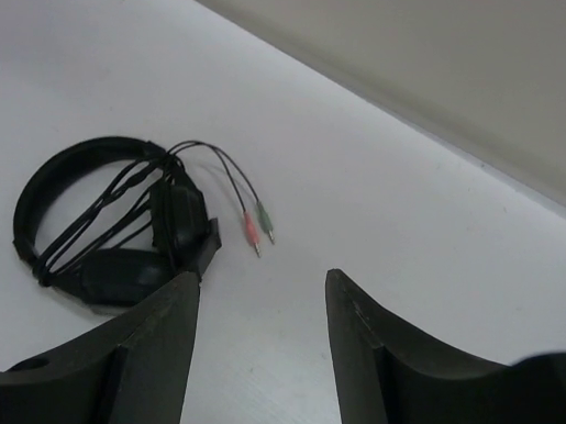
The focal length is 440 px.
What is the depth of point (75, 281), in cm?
36.0
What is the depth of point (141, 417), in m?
0.086
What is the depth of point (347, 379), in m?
0.103
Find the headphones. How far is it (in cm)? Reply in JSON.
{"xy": [117, 276], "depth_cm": 34.3}
